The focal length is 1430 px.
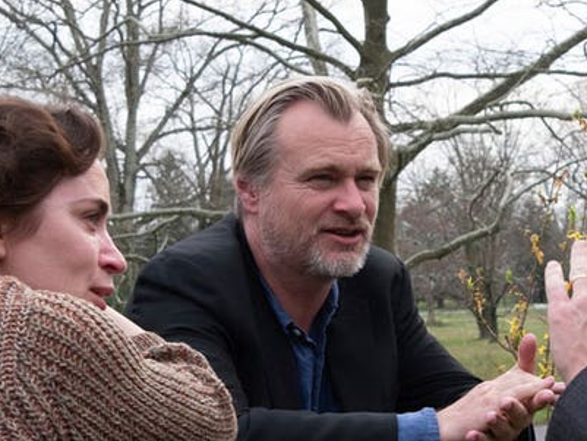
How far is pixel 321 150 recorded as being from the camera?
2918 millimetres

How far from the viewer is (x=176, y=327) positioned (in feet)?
8.38

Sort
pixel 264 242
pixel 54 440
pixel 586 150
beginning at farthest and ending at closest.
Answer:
pixel 586 150
pixel 264 242
pixel 54 440

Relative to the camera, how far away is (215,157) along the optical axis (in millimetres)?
25124

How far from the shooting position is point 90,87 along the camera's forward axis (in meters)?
23.0

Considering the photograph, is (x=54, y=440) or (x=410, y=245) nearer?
(x=54, y=440)

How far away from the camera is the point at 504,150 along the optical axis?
2223 centimetres

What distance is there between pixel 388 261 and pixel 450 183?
819 inches

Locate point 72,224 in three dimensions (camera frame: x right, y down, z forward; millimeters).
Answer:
(-303, 8, 2033)

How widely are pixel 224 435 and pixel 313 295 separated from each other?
3.15 ft

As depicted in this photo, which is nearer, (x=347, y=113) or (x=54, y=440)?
(x=54, y=440)

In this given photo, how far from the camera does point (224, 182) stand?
83.9ft

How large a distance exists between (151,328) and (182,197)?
24.3m

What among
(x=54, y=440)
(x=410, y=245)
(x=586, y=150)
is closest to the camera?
(x=54, y=440)

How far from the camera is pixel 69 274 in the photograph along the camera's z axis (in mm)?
2037

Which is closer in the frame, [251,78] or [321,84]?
[321,84]

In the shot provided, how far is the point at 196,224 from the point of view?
21.0 m

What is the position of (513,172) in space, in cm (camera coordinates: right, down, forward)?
(257, -57, 1670)

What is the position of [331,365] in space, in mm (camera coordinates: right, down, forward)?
(75, 285, 2814)

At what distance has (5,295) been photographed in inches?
68.6

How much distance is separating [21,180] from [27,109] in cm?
11

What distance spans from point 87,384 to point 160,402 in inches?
4.2

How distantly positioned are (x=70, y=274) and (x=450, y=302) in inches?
1671
